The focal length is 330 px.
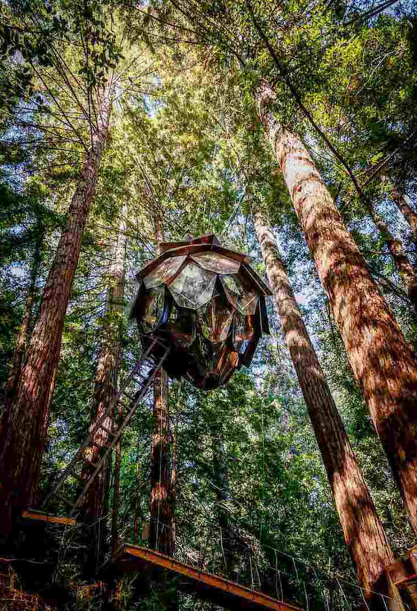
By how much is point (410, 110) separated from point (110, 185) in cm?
702

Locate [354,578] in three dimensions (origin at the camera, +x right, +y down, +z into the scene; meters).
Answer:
(4.41, 8.28, 9.88)

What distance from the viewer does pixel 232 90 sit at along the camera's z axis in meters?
8.66

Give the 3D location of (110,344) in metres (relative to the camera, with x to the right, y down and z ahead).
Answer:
(-2.01, 0.79, 6.72)

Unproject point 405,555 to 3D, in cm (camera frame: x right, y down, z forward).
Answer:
(195, 247, 323)

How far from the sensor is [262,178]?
8528 mm

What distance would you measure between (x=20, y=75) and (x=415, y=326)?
9.67 metres

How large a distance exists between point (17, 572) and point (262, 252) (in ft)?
23.2

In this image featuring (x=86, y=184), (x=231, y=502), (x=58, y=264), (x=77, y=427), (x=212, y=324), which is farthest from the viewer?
(x=231, y=502)

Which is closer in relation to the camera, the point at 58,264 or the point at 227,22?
the point at 58,264

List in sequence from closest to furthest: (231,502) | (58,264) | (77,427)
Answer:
1. (58,264)
2. (77,427)
3. (231,502)

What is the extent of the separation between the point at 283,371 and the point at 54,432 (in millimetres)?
6837

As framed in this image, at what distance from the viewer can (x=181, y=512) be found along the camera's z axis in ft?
25.1

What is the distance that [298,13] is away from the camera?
5.57 meters

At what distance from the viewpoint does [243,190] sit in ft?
28.6

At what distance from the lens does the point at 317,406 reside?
495cm

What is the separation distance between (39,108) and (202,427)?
7309 mm

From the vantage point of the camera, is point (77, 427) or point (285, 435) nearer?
point (77, 427)

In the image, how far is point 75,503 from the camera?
333 cm

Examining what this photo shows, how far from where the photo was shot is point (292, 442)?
47.9 feet

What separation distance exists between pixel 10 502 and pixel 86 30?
4.50 metres

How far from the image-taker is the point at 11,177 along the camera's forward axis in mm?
7601

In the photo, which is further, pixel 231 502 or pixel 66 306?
pixel 231 502
